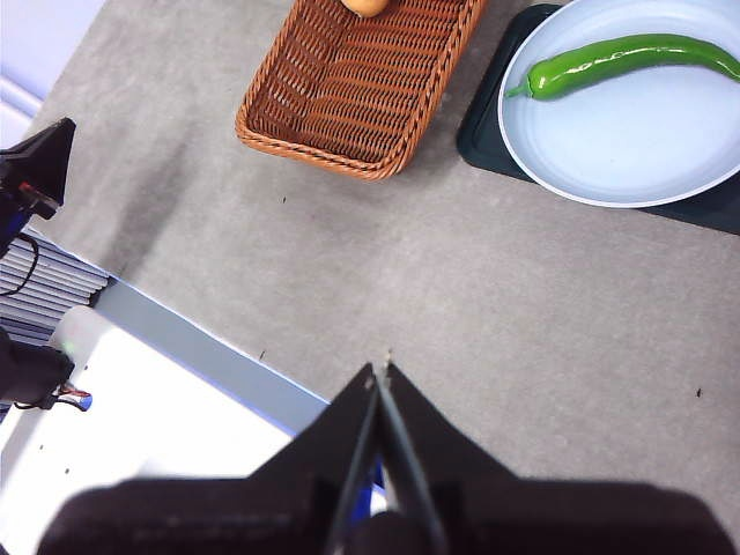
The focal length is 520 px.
<question>How far is the point at (207, 83) from me, looking through this camera? Measure in mm. Format: JSON</question>
<answer>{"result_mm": 633}</answer>
<question>Estimate the extra distance from the camera to the point at (723, 394) compared with the point at (305, 472). Measure in mm. Format: JSON</question>
<answer>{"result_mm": 258}</answer>
<question>depth check: the point at (449, 64) vs the point at (326, 244), which is farther
Format: JSON</question>
<answer>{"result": "point at (326, 244)"}</answer>
<question>Need depth of the point at (710, 214) from the camera. Measure in mm. Format: JSON</question>
<answer>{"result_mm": 369}</answer>
<question>Range to the point at (315, 32)? Measure in mm. Format: JSON</question>
<answer>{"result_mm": 533}</answer>
